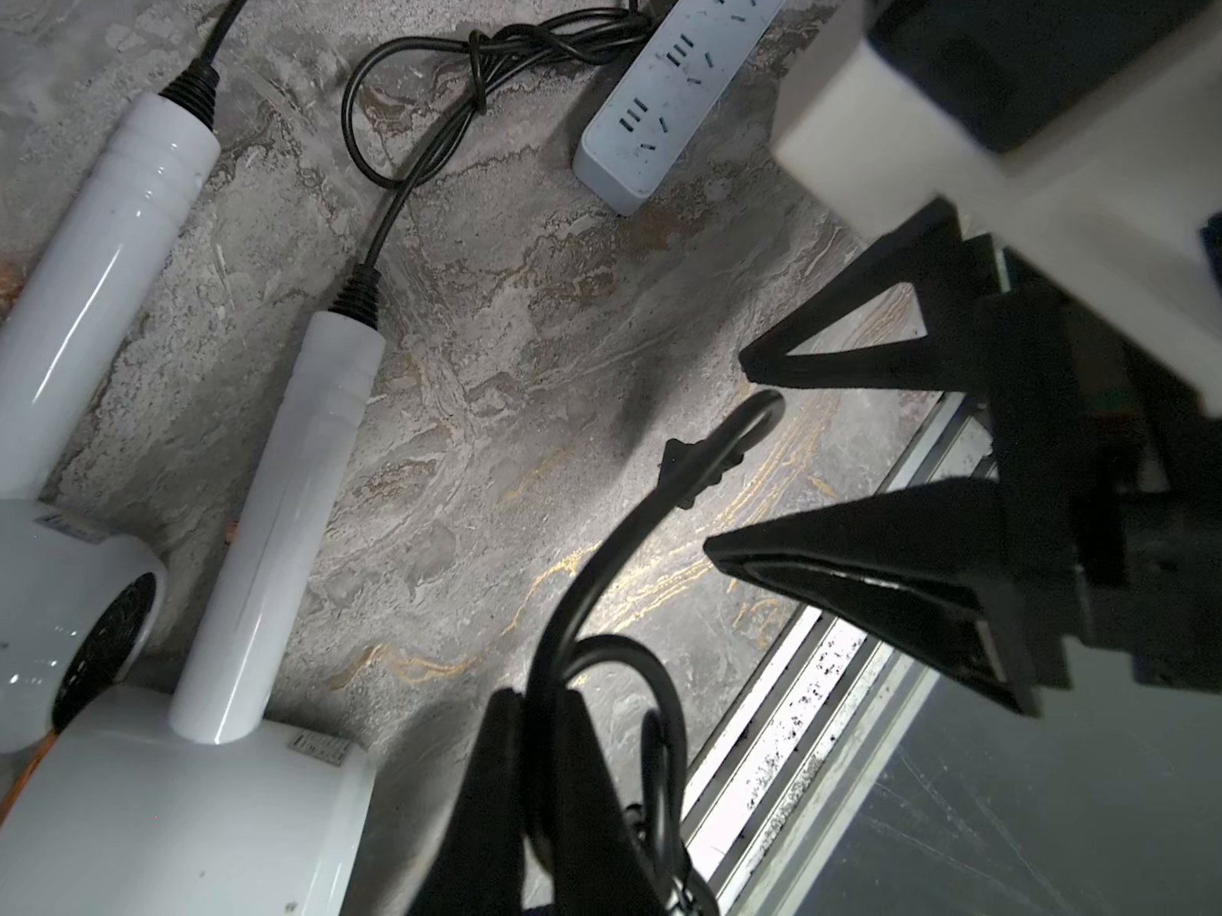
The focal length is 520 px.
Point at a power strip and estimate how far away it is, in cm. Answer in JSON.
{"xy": [638, 133], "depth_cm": 25.5}
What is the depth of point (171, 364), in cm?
23.9
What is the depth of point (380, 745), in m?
0.25
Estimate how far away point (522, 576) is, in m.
0.26
